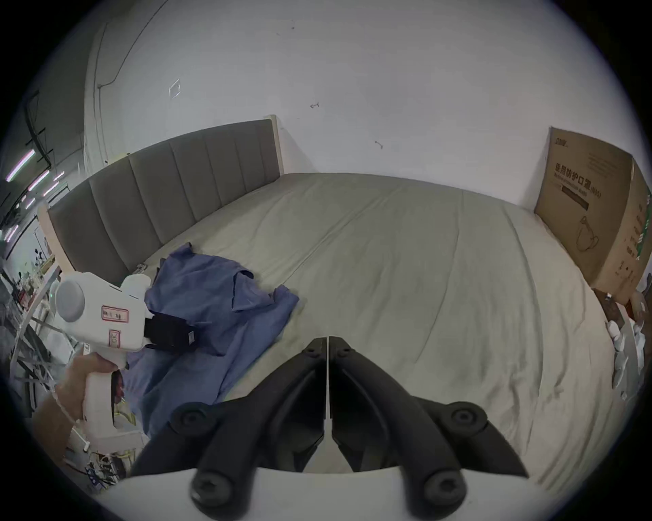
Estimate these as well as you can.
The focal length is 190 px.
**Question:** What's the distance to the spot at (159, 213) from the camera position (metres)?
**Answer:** 0.491 m from the camera.

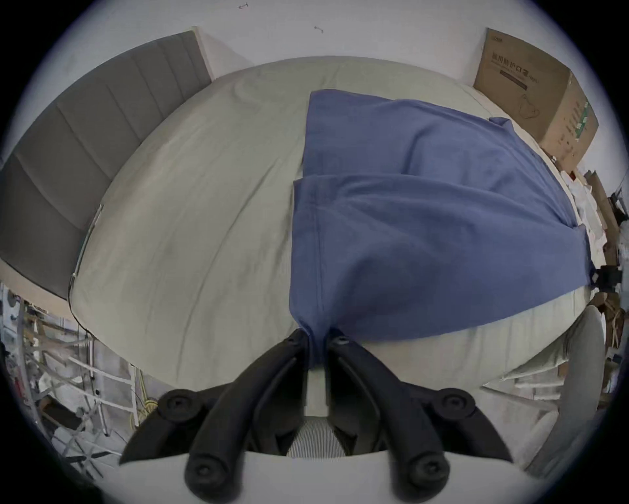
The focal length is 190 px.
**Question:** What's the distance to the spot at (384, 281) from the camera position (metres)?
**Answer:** 0.112 m from the camera.

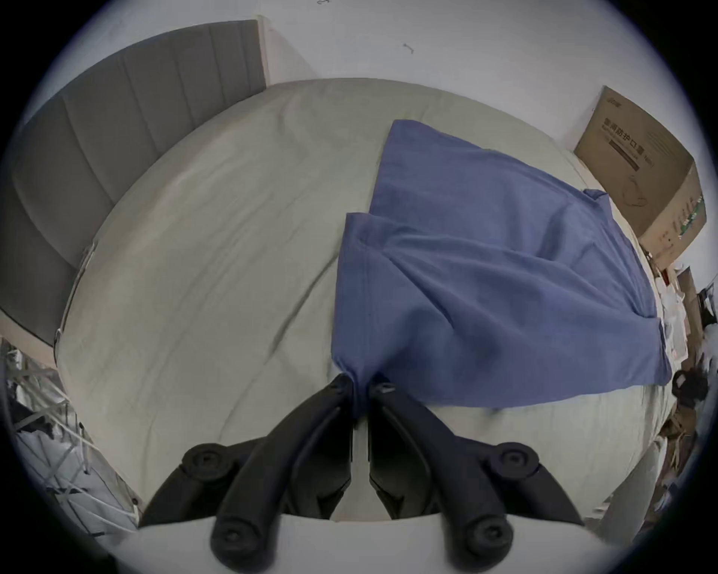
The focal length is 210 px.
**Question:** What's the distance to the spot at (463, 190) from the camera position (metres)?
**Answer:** 0.190 m from the camera.

